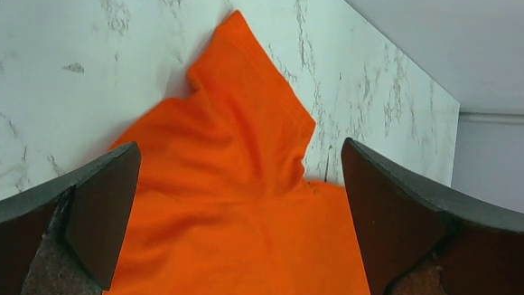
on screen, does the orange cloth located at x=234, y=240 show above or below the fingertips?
below
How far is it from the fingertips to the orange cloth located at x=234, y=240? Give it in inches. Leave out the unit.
7.0
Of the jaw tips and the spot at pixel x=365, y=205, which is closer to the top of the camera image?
the jaw tips
